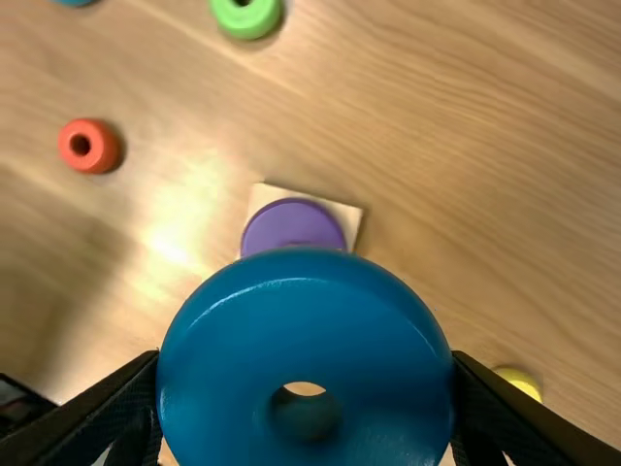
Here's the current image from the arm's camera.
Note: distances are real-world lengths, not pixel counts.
I'm wondering how far the spot at pixel (x=359, y=60) is from the spot at pixel (x=249, y=179). Tell me briefly. ~0.123 m
What's the z-distance of the spot at pixel (x=285, y=118) from the camera? Tell me briefly. 0.293 m, roughly.
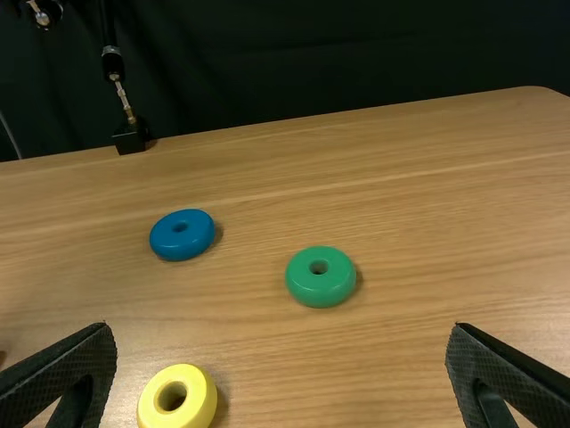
I'm wondering how far the thin rod at (x=124, y=96) is from the spot at pixel (x=425, y=288). Tell me briefly. ~0.543 m
What's the z-distance of the curtain at (x=312, y=53) from the camera? Tell me briefly. 0.637 m, roughly.
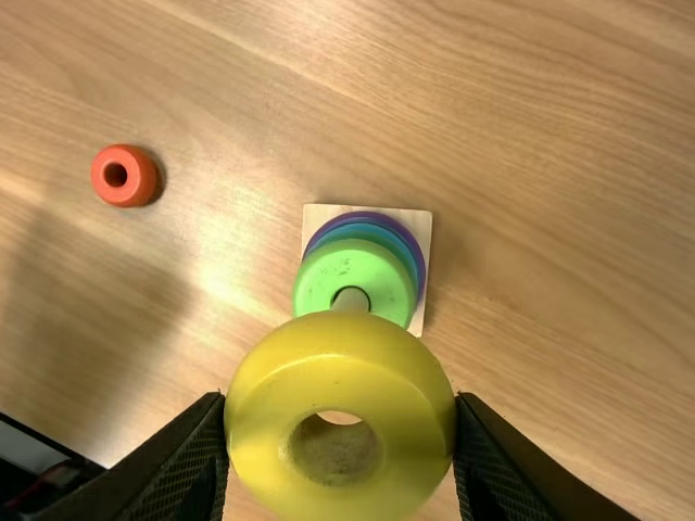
I'm wondering how far the spot at pixel (x=457, y=89) is from the spot at pixel (x=38, y=343). Tell me briefly. ~0.365 m
What's the z-distance of the spot at pixel (x=557, y=99) from the camera? Tell me briefly. 0.268 m, roughly.
